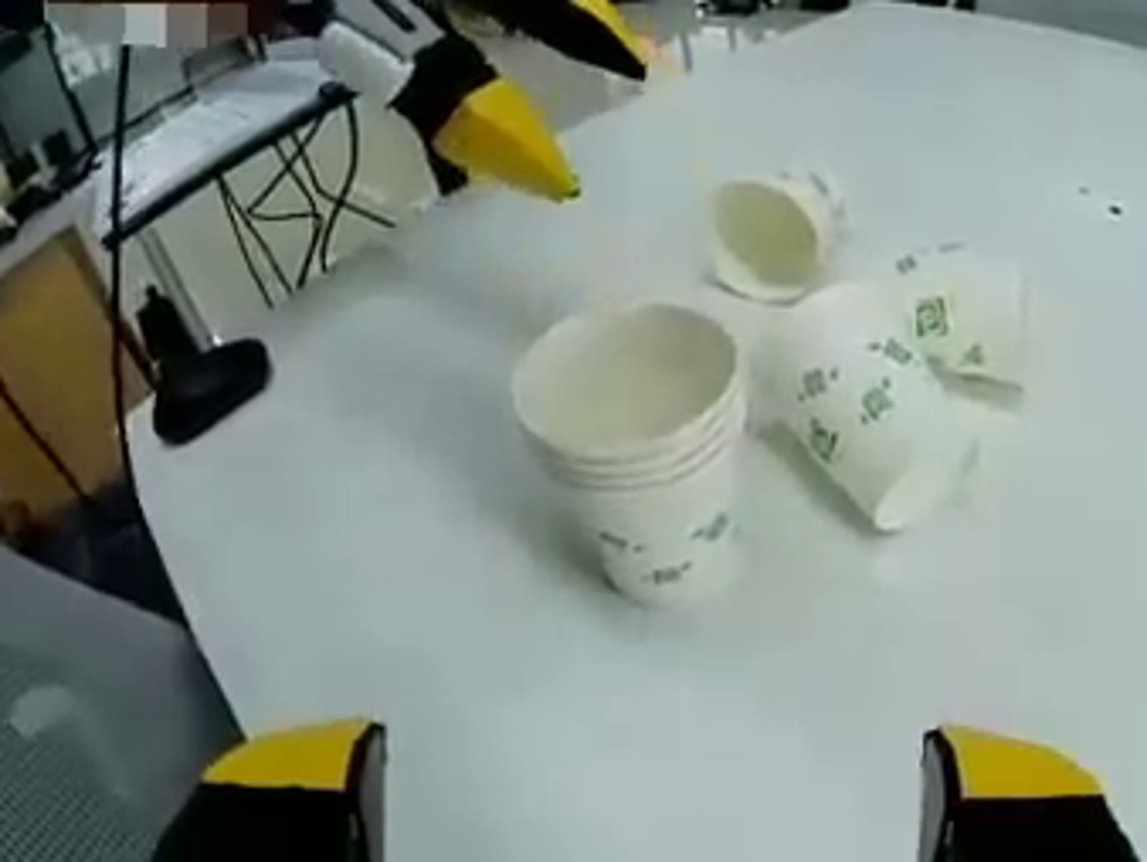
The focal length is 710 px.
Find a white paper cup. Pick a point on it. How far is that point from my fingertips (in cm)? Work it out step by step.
Where the fingertips would meet: pixel (706, 672), depth ~ 12.8 cm
White paper cup: pixel (853, 391), depth ~ 26.6 cm
Ahead = object depth - fingertip depth = 26.6 - 12.8 = 13.8 cm
Right of the fingertips ~ 6.8 cm
Down from the fingertips ~ -5.1 cm
Total distance = sqrt(ahead**2 + right**2 + down**2) = sqrt(13.8**2 + 6.8**2 + (-5.1)**2) = 16.2 cm
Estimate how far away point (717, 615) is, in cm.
26.4
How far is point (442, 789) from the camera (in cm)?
22.2
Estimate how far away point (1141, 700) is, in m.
0.195
